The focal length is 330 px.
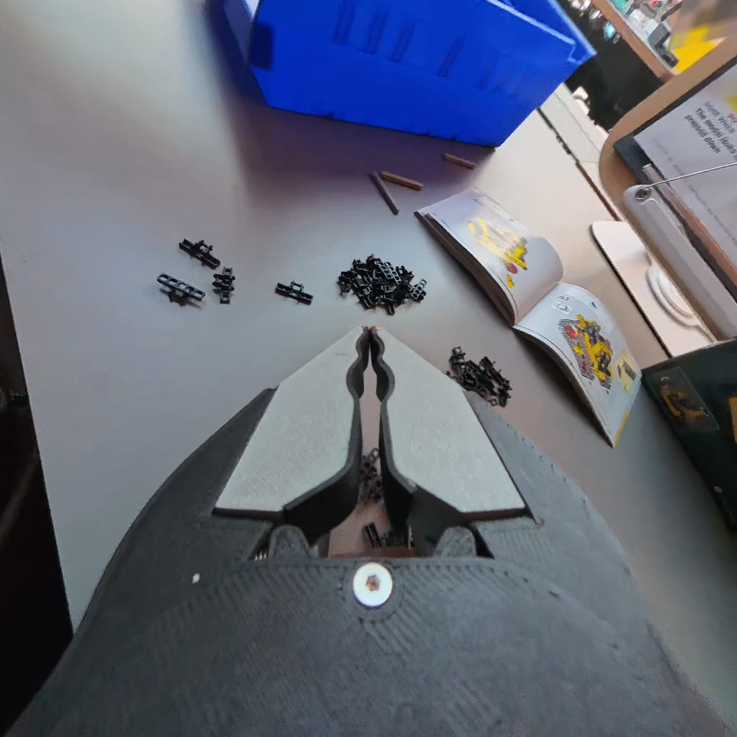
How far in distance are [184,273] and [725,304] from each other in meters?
0.396

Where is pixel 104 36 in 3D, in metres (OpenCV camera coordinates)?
(-0.166, -0.209, 0.200)

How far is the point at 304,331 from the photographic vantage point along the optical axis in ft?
0.592

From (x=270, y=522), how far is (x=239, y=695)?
0.025 metres

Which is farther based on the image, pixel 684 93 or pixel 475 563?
pixel 684 93

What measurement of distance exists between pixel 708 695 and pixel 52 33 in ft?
1.801

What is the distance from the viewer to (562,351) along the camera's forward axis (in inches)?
9.55

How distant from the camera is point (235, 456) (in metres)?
0.076

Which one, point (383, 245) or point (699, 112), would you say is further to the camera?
point (699, 112)

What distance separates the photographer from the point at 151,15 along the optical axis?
0.735 ft

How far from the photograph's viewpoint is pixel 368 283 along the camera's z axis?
206mm

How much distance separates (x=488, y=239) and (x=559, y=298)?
84 mm

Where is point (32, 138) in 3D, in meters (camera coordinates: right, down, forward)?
(-0.166, -0.114, 0.159)

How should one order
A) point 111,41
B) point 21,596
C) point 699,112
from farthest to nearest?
1. point 699,112
2. point 111,41
3. point 21,596

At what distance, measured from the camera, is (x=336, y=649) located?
1.75 inches

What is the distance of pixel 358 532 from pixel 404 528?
23 millimetres

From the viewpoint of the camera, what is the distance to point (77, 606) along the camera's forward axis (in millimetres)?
110

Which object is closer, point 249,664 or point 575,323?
point 249,664

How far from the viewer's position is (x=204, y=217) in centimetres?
18.2

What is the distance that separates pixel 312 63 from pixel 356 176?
0.072 meters

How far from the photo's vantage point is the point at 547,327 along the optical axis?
0.832 feet

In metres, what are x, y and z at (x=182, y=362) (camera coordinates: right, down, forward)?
(-0.085, -0.003, 0.150)

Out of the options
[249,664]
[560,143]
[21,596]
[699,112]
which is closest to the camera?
[249,664]
